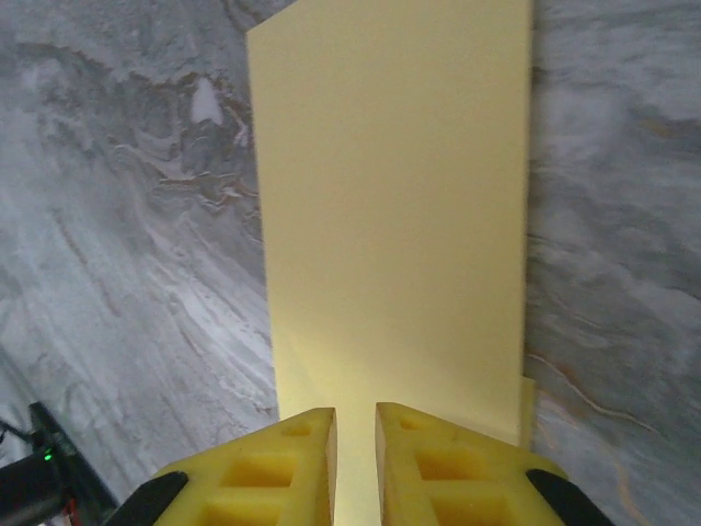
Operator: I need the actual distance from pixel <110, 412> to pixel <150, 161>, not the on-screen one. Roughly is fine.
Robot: 0.21 meters.
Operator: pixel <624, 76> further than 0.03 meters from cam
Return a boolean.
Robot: True
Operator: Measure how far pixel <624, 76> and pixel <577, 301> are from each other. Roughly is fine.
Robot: 0.05 meters.
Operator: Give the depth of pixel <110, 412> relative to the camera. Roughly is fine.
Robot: 0.32 meters.
